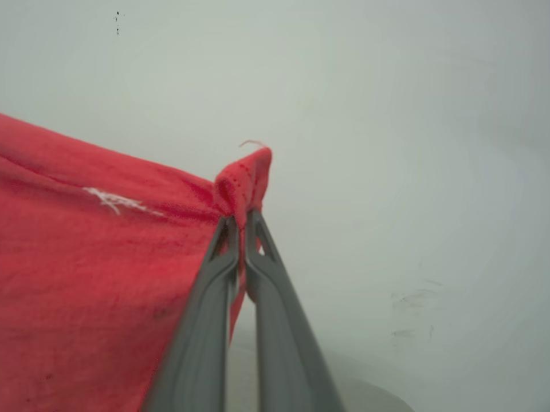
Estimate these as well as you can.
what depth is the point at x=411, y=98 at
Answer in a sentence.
From where the picture was taken, the point at x=411, y=98 is about 464 millimeters away.
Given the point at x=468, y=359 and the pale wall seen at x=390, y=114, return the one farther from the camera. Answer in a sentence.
In terms of distance to the camera, between the point at x=468, y=359 and the pale wall seen at x=390, y=114 the larger belongs to the point at x=468, y=359.
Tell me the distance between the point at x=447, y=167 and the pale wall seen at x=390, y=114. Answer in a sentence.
The real-world distance between the point at x=447, y=167 and the pale wall seen at x=390, y=114 is approximately 132 millimeters.
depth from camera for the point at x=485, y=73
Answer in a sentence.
Judging by eye, the point at x=485, y=73 is 444 millimeters from the camera.
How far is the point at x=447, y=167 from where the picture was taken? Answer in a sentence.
The distance between the lens and the point at x=447, y=167 is 499 millimeters.
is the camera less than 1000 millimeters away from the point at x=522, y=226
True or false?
true
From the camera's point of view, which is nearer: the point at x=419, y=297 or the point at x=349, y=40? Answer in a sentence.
Of the point at x=419, y=297 and the point at x=349, y=40, the camera is closer to the point at x=349, y=40.
